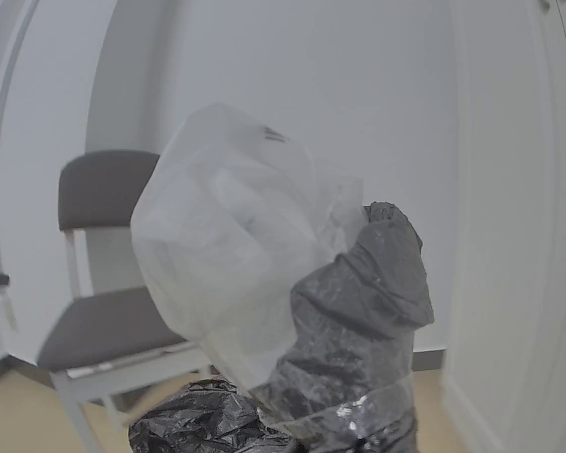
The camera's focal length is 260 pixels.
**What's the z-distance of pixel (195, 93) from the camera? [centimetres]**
93.6 centimetres.

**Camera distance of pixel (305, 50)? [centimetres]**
Approximately 86.5 centimetres.

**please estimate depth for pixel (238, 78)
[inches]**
I'd say 35.7 inches.

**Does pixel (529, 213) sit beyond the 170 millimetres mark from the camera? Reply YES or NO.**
YES

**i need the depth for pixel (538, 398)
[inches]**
I'd estimate 9.4 inches.

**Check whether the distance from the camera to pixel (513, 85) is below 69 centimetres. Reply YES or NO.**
YES

